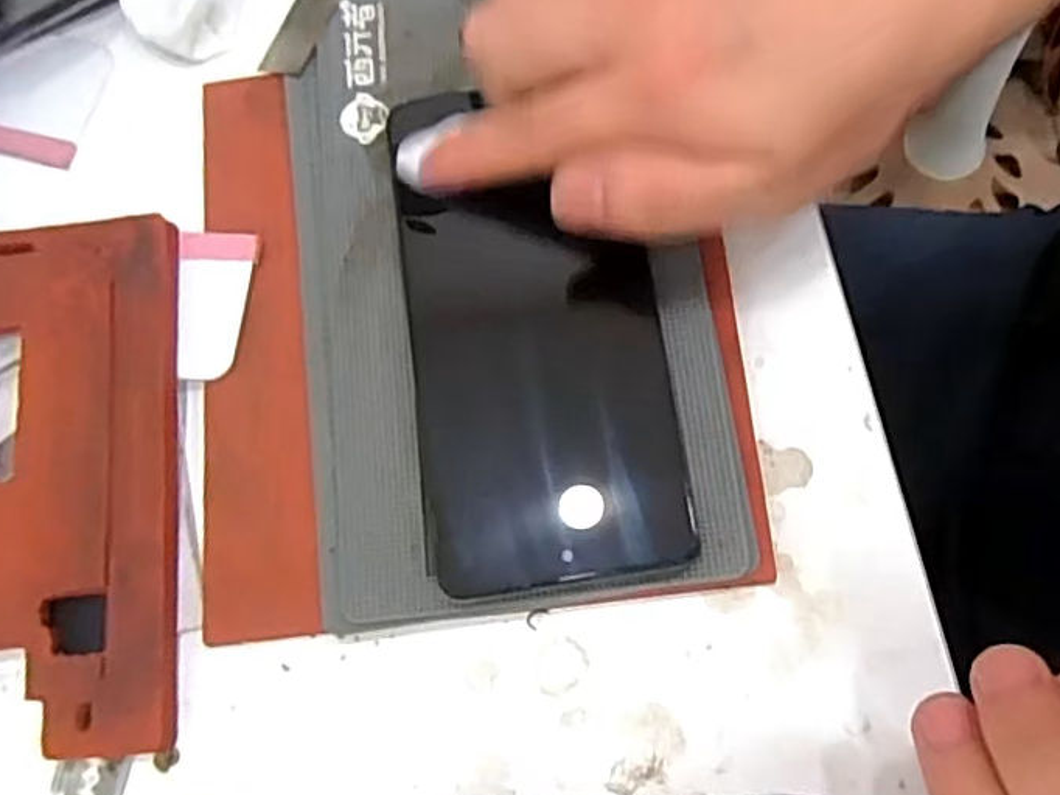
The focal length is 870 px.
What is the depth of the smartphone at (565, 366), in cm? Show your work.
Edges: (527, 187), (569, 593)
Physical span across the line of sight ≈ 12.8 cm
Span in the image = sqrt((569 - 527)^2 + (593 - 187)^2) = 408 px
Depth = focal length * physical span / span in the image = 870 * 12.8 / 408 = 27.3 cm
